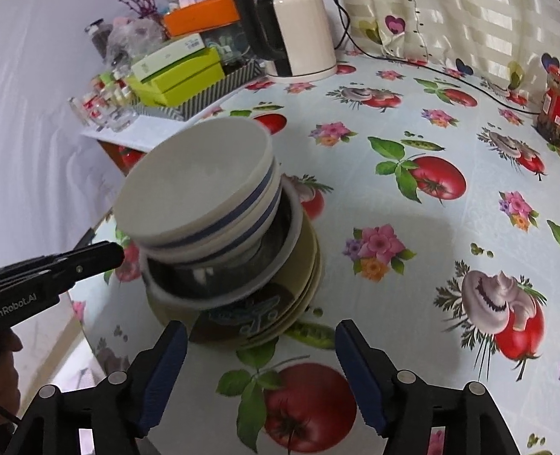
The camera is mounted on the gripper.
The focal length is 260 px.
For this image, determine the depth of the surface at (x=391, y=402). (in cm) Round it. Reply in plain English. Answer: The camera is separated from the surface at (x=391, y=402) by 6 centimetres.
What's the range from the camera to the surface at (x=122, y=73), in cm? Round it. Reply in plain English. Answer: The camera is separated from the surface at (x=122, y=73) by 65 centimetres.
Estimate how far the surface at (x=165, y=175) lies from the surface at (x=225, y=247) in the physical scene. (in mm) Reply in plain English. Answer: The 3D distance between the surface at (x=225, y=247) and the surface at (x=165, y=175) comes to 78 millimetres.
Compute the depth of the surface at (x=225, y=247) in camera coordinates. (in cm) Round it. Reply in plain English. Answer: The range from the camera to the surface at (x=225, y=247) is 14 centimetres.
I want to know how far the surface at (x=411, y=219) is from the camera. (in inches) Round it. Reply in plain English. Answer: Looking through the camera, the surface at (x=411, y=219) is about 9 inches away.
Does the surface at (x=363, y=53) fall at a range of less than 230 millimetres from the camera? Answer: no
